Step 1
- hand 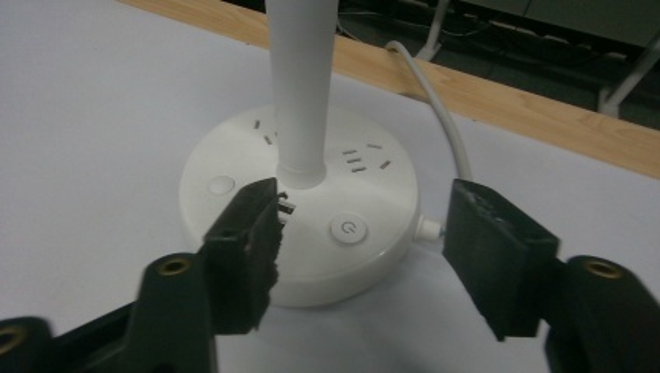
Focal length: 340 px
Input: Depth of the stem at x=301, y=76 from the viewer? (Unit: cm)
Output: approximately 11.8cm
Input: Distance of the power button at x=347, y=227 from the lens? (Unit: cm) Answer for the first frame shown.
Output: approximately 14.7cm
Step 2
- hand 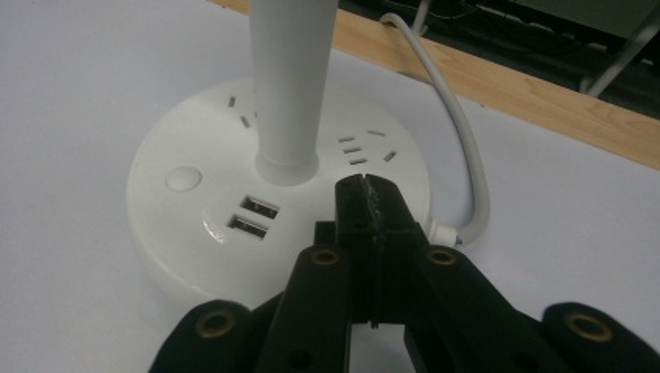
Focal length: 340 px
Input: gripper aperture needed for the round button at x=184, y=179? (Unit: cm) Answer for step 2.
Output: approximately 1.2cm
